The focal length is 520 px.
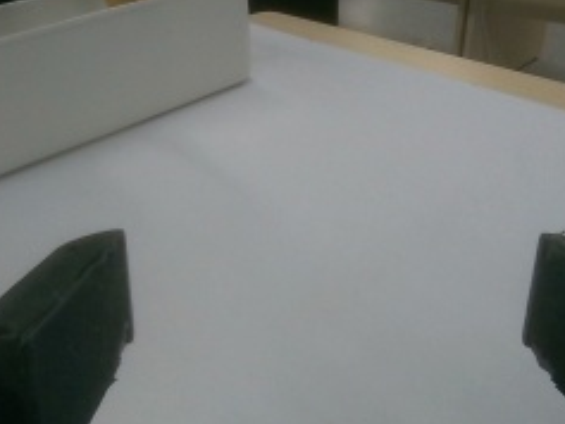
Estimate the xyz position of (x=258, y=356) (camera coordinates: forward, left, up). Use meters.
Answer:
(0.235, 0.011, -0.066)

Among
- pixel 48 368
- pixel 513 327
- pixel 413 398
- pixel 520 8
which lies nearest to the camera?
pixel 48 368

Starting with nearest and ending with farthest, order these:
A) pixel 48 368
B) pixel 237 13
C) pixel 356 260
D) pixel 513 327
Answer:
pixel 48 368, pixel 513 327, pixel 356 260, pixel 237 13

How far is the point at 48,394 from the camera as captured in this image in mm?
68

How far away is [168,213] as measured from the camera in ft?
1.077

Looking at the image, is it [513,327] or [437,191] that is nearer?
[513,327]

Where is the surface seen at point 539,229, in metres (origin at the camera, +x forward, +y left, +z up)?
(0.290, -0.144, -0.010)

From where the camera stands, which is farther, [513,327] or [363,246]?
[363,246]

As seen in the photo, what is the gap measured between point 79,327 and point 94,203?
283mm

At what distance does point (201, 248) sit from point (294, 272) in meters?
0.058

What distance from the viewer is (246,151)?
383mm

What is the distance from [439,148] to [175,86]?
21.9 cm

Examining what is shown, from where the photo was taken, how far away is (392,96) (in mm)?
441

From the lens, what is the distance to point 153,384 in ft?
0.742

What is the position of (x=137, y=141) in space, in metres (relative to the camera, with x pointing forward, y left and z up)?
(0.408, 0.114, 0.055)

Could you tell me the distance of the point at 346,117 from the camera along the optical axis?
1.363ft

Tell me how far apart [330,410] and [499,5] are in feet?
5.756

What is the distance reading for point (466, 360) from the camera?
224 millimetres

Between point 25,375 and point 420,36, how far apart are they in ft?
8.468

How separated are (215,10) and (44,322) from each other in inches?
15.80

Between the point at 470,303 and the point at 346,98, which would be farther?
the point at 346,98

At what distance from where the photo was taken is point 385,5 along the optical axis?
242.1cm

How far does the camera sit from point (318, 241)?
0.969ft
